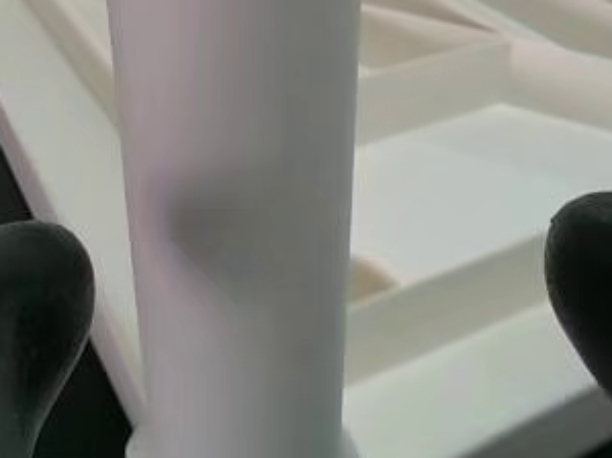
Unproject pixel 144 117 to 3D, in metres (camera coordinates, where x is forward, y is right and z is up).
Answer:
(0.121, -0.024, 0.016)

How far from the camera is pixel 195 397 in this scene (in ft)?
0.470

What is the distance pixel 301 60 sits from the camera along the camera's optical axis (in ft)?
0.380

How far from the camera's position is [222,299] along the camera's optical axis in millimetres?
131

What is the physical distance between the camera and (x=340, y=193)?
0.132 metres

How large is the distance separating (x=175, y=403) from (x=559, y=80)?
263 mm

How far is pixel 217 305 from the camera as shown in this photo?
132 mm

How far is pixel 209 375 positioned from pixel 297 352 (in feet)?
0.049

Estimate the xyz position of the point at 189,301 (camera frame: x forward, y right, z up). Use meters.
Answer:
(0.133, -0.019, -0.011)

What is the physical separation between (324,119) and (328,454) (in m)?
0.068

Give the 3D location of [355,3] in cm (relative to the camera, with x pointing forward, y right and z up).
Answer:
(12.0, 0.7, 3.3)

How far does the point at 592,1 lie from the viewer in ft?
1.272

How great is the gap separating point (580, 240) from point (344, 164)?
43 mm

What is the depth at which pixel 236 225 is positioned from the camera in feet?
0.409

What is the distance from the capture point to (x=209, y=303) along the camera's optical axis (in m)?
0.132

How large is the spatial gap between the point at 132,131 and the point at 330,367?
5.5 cm

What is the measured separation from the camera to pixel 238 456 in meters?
0.149

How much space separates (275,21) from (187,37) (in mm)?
12
